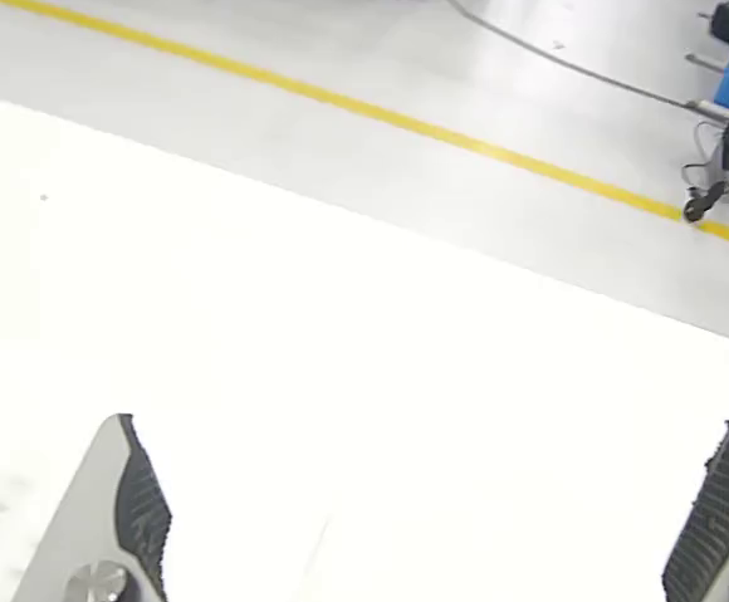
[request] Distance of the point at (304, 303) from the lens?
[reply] The depth of the point at (304, 303) is 40 centimeters.
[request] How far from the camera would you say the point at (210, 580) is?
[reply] The camera's distance to the point at (210, 580) comes out to 26 centimeters.
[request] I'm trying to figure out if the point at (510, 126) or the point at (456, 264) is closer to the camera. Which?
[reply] Between the point at (510, 126) and the point at (456, 264), the one more in the foreground is the point at (456, 264).
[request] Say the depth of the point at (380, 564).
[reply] As far as I can tell, the point at (380, 564) is 28 centimeters from the camera.
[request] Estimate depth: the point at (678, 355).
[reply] As far as I can tell, the point at (678, 355) is 42 centimeters from the camera.
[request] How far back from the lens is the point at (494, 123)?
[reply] The range from the camera to the point at (494, 123) is 224 centimeters.
